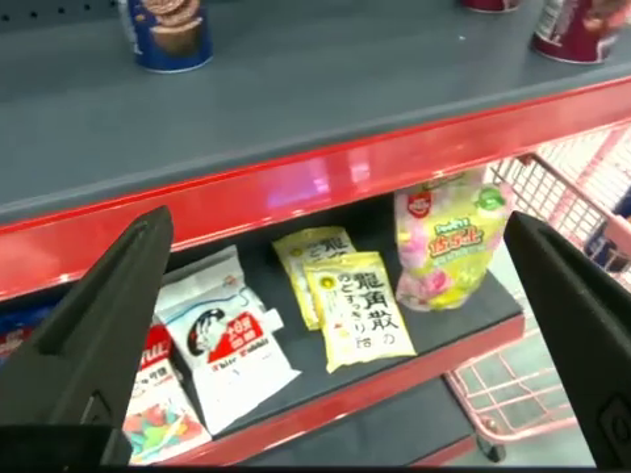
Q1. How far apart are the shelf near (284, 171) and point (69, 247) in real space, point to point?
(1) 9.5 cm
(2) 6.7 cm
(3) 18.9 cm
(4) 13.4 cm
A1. 4

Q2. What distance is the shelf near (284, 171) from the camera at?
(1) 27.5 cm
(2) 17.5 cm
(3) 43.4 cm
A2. 1

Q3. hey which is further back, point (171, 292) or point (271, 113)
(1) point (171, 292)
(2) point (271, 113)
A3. 1

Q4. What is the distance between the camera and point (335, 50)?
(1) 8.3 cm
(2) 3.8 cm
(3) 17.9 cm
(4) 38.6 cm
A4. 4

